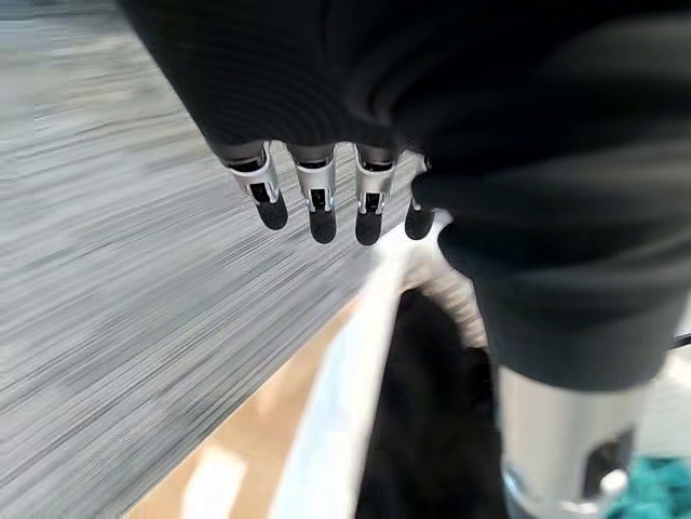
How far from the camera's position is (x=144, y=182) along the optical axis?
773 millimetres

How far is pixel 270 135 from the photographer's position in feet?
0.270

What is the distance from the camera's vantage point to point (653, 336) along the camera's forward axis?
0.177ft

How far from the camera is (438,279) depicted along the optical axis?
0.239 m

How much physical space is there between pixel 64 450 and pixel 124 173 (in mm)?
564

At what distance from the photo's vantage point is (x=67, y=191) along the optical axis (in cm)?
69.3

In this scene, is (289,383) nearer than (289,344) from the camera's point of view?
Yes

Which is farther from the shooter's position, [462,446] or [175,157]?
[175,157]

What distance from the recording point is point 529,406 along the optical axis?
70 mm

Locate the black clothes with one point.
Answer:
(432, 434)

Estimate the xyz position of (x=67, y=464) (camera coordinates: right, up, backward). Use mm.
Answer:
(-419, -278, -498)

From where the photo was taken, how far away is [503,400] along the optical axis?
3.05 inches

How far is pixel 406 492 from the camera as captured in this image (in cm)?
19.5

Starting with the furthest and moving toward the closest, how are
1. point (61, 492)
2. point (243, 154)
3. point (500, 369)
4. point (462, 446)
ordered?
point (61, 492) → point (462, 446) → point (243, 154) → point (500, 369)

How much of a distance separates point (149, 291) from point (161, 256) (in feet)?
0.273

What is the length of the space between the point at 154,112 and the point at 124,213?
1.104 ft

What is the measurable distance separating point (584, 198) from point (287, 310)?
737 millimetres

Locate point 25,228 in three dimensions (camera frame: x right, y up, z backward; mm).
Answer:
(-605, 90, -628)
